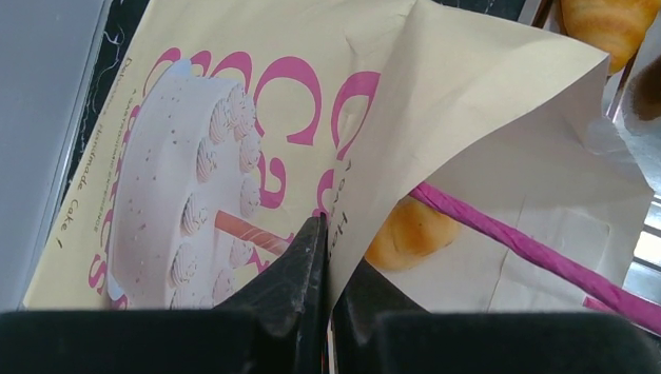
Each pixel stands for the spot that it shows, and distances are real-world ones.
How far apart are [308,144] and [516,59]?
70mm

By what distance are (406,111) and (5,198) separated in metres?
0.417

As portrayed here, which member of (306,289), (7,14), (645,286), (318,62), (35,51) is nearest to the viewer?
(306,289)

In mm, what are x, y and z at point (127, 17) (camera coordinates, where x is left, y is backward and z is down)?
(190, -419, -158)

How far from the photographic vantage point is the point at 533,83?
0.321 feet

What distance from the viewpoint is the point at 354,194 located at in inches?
4.40

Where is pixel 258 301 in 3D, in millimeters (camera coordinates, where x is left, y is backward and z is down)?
(13, -84, 21)

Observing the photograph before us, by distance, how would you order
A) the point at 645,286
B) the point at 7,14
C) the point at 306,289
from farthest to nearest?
the point at 7,14 → the point at 645,286 → the point at 306,289

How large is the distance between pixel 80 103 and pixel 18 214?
11.3 cm

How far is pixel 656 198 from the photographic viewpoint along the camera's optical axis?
30.9cm

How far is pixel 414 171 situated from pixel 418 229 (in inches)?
5.59

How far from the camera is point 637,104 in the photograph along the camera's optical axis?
322 millimetres

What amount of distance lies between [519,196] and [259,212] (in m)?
0.118

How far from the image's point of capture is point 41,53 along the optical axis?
40.4 cm

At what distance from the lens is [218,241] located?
15.7cm

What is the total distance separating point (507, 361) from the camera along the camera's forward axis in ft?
0.106

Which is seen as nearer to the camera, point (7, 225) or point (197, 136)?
point (197, 136)

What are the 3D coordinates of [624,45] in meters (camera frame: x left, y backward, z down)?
(-0.201, -0.303, -0.096)

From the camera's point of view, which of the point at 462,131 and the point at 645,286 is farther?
the point at 645,286

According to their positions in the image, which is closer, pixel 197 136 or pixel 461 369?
pixel 461 369

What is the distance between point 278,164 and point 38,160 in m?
0.364

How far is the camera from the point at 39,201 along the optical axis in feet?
1.386

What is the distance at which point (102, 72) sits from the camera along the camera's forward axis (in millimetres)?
413
